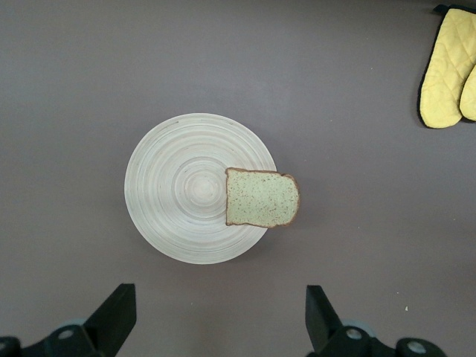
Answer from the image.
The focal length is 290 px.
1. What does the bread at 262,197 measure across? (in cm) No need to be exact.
14 cm
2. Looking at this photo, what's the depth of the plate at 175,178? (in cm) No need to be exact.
58 cm
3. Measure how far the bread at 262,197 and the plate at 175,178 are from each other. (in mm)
176 mm
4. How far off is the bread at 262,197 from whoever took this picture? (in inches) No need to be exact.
22 in
